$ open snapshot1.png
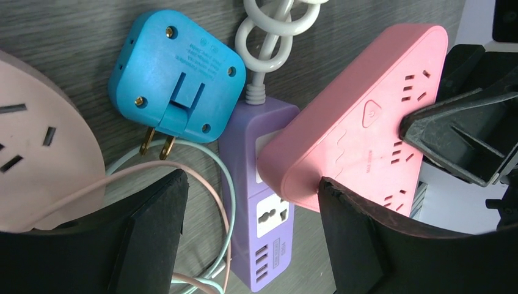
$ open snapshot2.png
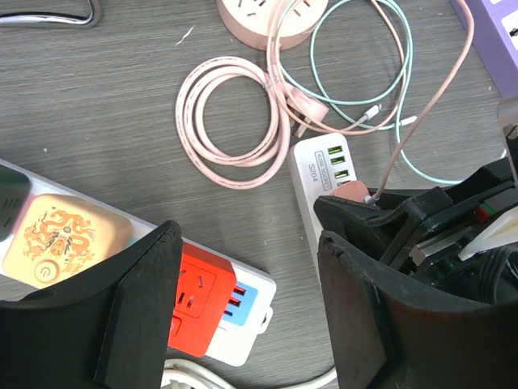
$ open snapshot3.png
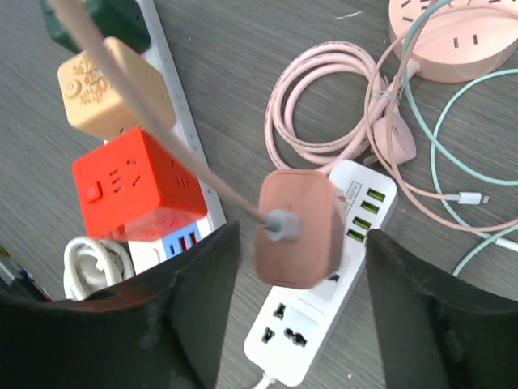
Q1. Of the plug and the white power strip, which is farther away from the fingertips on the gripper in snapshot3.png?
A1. The white power strip.

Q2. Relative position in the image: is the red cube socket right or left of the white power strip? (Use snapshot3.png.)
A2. Left.

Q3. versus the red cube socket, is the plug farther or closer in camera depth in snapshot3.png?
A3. Closer.

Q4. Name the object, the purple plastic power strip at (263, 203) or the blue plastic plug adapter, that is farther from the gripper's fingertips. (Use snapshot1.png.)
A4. The blue plastic plug adapter.

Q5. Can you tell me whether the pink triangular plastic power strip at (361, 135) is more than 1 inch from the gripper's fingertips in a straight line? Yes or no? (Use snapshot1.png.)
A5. Yes.

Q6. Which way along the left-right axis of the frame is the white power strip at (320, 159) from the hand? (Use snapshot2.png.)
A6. Right.

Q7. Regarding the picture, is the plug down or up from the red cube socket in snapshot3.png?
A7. Down.

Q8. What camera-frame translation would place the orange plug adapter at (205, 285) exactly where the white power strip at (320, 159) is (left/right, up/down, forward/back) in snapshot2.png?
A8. 3.5 inches right, then 3.5 inches up, then 2.8 inches forward.

